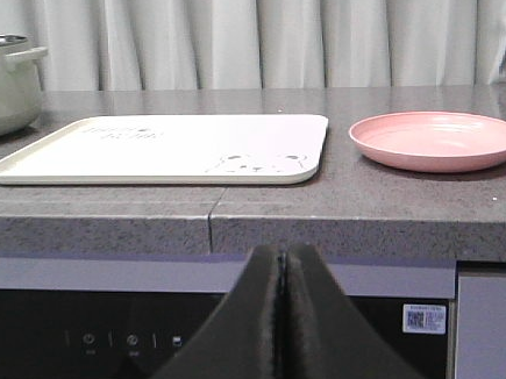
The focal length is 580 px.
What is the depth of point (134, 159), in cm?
69.8
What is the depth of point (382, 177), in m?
0.612
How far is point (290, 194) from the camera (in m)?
0.578
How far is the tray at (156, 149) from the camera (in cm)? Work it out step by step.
True size ≈ 37.2 cm
Opposite edges: (16, 151), (321, 148)
Size in the image = √((321 − 16)² + (151 − 148)²) = 305 px
Depth = focal length × true size / size in the image = 580 × 37.2 / 305 = 70.7 cm
